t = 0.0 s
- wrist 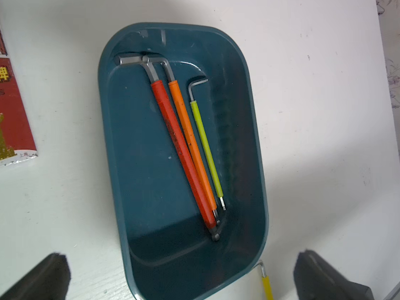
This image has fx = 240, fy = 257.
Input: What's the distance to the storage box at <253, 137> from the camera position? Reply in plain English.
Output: About 28.2 cm.
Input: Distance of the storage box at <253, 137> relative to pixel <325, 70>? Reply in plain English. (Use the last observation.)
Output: 28.9 cm or so.
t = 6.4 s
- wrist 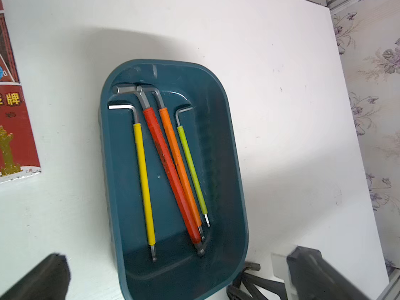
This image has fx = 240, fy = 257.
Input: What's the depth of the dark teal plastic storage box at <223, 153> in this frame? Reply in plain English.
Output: Around 33.2 cm.
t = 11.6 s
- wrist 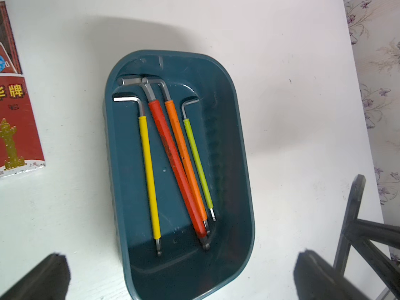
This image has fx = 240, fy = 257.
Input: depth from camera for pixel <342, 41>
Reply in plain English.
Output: It's roughly 62.9 cm from the lens.
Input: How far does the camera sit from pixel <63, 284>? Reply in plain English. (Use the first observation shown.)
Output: Depth: 9.3 cm.
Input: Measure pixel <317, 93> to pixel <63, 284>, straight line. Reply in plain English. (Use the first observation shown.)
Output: Estimated: 47.2 cm.
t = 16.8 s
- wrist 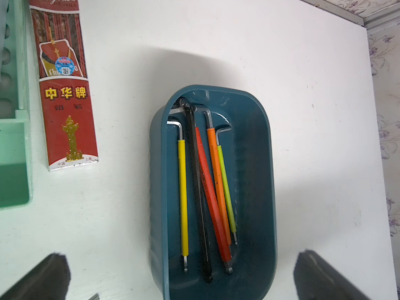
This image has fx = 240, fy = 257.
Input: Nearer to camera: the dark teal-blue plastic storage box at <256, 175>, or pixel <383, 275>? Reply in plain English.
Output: The dark teal-blue plastic storage box at <256, 175> is the nearer one.
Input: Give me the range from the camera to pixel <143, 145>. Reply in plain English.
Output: Somewhere near 30.3 cm.
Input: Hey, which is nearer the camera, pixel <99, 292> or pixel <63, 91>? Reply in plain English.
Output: Pixel <63, 91>.
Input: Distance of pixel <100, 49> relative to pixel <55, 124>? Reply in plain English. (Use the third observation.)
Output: The distance is about 9.9 cm.
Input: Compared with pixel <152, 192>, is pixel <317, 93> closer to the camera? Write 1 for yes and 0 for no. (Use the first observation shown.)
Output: 0
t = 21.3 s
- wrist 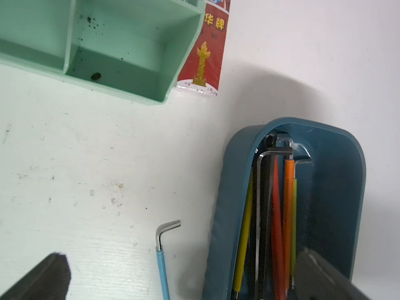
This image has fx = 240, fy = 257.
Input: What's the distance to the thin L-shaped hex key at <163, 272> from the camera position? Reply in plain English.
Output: Looks like 27.0 cm.
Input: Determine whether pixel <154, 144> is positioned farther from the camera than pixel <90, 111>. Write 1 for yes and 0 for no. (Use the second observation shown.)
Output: 1
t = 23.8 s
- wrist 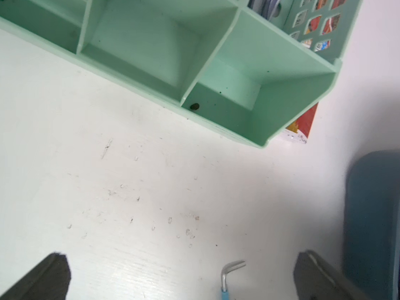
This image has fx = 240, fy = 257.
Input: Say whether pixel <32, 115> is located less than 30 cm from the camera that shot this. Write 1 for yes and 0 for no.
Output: 1
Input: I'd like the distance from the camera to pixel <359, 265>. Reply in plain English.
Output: Approximately 29.0 cm.
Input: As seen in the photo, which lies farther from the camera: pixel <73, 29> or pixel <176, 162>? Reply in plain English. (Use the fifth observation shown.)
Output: Looks like pixel <176, 162>.
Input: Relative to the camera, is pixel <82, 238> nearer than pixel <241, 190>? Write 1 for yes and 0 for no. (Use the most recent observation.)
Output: 1
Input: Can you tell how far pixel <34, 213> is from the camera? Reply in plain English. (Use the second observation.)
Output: Pixel <34, 213> sits about 23.8 cm away.
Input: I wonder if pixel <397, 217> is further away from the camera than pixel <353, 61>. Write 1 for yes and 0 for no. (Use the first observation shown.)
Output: 1
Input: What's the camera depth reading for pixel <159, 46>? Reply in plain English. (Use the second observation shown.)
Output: Around 34.0 cm.
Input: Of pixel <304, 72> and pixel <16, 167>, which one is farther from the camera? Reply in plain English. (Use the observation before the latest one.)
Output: That's pixel <304, 72>.
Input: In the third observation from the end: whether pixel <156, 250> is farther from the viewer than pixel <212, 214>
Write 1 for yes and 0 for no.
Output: 0
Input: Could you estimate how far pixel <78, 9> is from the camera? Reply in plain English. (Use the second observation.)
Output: Close to 27.6 cm.
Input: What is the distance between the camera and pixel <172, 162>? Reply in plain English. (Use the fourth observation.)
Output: Approximately 32.2 cm.
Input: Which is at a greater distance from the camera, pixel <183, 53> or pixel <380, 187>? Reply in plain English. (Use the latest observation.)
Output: Pixel <380, 187> is the more distant one.
